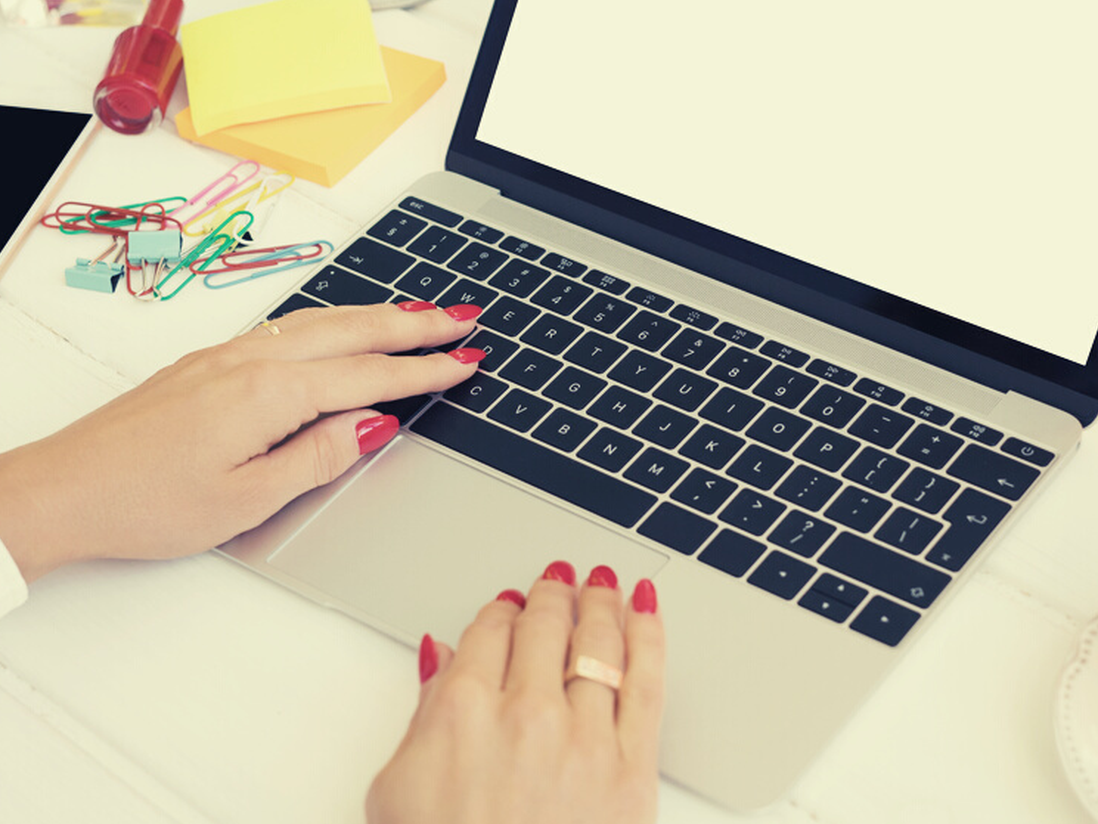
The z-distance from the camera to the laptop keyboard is 77.0 cm.
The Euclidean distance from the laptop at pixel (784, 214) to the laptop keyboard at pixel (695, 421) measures 8.8 cm.
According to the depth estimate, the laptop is 80.4 cm from the camera.
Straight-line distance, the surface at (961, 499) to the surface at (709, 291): 13.4 cm.
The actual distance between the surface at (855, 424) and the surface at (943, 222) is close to 7.9 cm.
